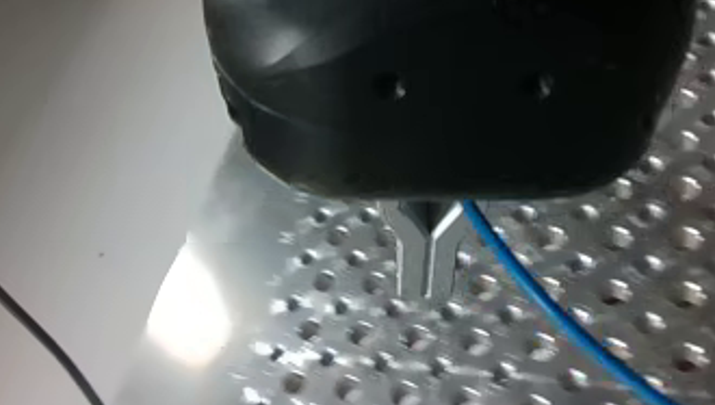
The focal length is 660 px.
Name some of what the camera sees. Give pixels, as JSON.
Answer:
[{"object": "blue cable", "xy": [603, 356]}]

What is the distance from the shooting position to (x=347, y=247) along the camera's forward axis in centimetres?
24.9

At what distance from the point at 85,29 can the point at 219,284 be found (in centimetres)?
200.7

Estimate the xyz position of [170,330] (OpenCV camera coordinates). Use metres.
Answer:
(-0.073, 0.050, 0.255)

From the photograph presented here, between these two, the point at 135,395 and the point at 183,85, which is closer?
the point at 135,395

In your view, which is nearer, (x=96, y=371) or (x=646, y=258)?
(x=646, y=258)

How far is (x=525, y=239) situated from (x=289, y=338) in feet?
0.295

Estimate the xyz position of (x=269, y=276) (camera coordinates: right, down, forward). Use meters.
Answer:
(-0.034, 0.029, 0.254)

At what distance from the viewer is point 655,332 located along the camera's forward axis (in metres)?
0.189

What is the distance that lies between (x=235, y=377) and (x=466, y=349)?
8.3 centimetres

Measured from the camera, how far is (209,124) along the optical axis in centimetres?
153.2

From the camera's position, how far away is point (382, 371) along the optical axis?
213 millimetres

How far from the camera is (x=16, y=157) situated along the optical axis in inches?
68.03

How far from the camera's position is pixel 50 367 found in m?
1.241

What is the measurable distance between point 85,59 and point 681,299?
1.980 metres

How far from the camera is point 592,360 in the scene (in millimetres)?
190

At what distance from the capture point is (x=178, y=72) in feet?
5.595

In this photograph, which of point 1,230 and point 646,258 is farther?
point 1,230
